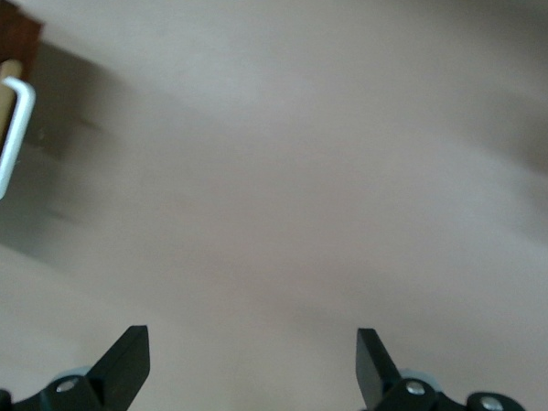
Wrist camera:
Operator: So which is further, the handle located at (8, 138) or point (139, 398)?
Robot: point (139, 398)
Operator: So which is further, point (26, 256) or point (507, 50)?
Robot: point (26, 256)
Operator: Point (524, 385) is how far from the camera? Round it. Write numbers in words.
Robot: fifty-nine centimetres
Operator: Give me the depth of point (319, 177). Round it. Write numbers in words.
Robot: fifty-seven centimetres
